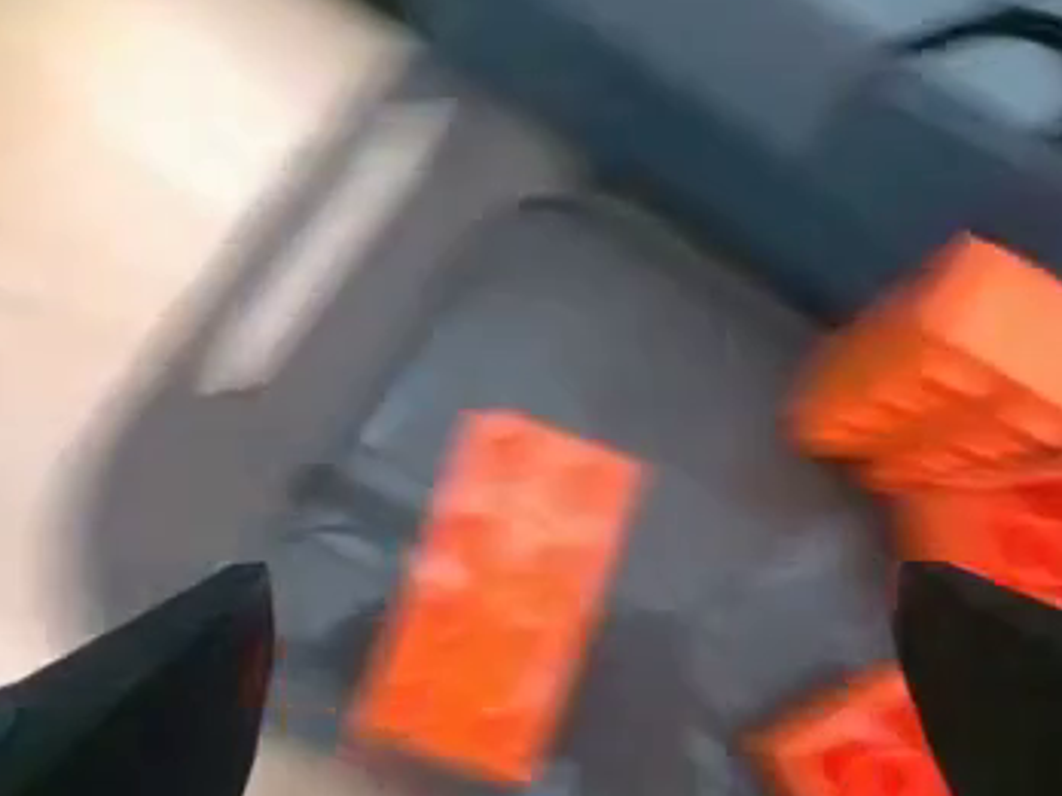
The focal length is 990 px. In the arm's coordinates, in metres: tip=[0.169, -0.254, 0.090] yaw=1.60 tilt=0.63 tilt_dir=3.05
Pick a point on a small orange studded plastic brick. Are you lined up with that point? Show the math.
Small orange studded plastic brick: at (471, 675)
Where the gripper would land, going straight down: (541, 623)
Offset right in the image ≈ -0.010 m
Offset up in the image ≈ -0.007 m
Image right, in the arm's axes = (cos(yaw), sin(yaw)) = (cos(1.60), sin(1.60)) = (-0.029, 1.000)
Image up, in the arm's axes = (-sin(yaw), cos(yaw)) = (-1.000, -0.029)
Move = offset right × image right + offset up × image up = -0.010 × (-0.029, 1.000) + (-0.007) × (-1.000, -0.029) = (0.007, -0.010) m
Target = tip + move = (0.169, -0.254) + (0.007, -0.010) = (0.176, -0.264) m
Length of the move = √(0.007² + (-0.010)²) = 0.012 m
Lined up (within 0.02 m)? 0.012 < 0.02, so yes
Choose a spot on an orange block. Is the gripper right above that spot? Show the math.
Orange block: at (987, 370)
Where the gripper would land, going straight down: (541, 623)
Offset right in the image ≈ 0.070 m
Offset up in the image ≈ 0.039 m
Image right, in the arm's axes = (cos(yaw), sin(yaw)) = (cos(1.60), sin(1.60)) = (-0.029, 1.000)
Image up, in the arm's axes = (-sin(yaw), cos(yaw)) = (-1.000, -0.029)
Move = offset right × image right + offset up × image up = 0.070 × (-0.029, 1.000) + 0.039 × (-1.000, -0.029) = (-0.041, 0.069) m
Target = tip + move = (0.169, -0.254) + (-0.041, 0.069) = (0.128, -0.185) m
Length of the move = √((-0.041)² + 0.069²) = 0.080 m
Lined up (within 0.02 m)? 0.080 ≥ 0.02, so no
